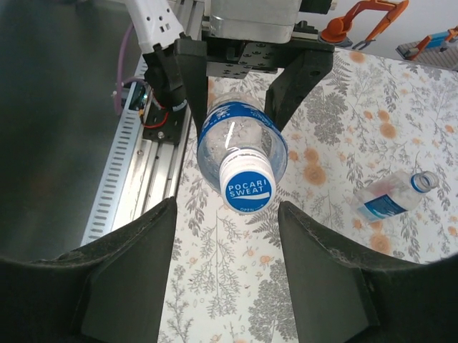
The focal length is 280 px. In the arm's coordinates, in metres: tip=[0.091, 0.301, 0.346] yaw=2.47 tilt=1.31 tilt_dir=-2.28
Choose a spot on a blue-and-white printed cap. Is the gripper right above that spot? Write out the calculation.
Blue-and-white printed cap: pixel (247, 189)
Going straight down, the gripper lands at: (227, 206)
Offset right in the picture: about 0.009 m
Offset up in the picture: about 0.008 m
Picture right, in the arm's axes = (cos(yaw), sin(yaw)) = (cos(2.47), sin(2.47)) = (-0.783, 0.622)
Picture up, in the arm's axes = (-sin(yaw), cos(yaw)) = (-0.622, -0.783)
Move = offset right * picture right + offset up * picture up = 0.009 * (-0.783, 0.622) + 0.008 * (-0.622, -0.783) = (-0.012, -0.001) m
Target = tip + move = (0.091, 0.301) + (-0.012, -0.001) = (0.079, 0.300) m
Distance to move = sqrt((-0.012)^2 + (-0.001)^2) = 0.012 m
Lined up (within 0.02 m)? 0.012 < 0.02, so yes
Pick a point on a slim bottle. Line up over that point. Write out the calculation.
Slim bottle: pixel (393, 201)
Going straight down, the gripper lands at: (227, 206)
Offset right in the picture: about 0.288 m
Offset up in the picture: about 0.095 m
Picture right, in the arm's axes = (cos(yaw), sin(yaw)) = (cos(2.47), sin(2.47)) = (-0.783, 0.622)
Picture up, in the arm's axes = (-sin(yaw), cos(yaw)) = (-0.622, -0.783)
Move = offset right * picture right + offset up * picture up = 0.288 * (-0.783, 0.622) + 0.095 * (-0.622, -0.783) = (-0.285, 0.105) m
Target = tip + move = (0.091, 0.301) + (-0.285, 0.105) = (-0.194, 0.406) m
Distance to move = sqrt((-0.285)^2 + 0.105^2) = 0.304 m
Lined up before moving (within 0.02 m)? 0.304 >= 0.02, so no
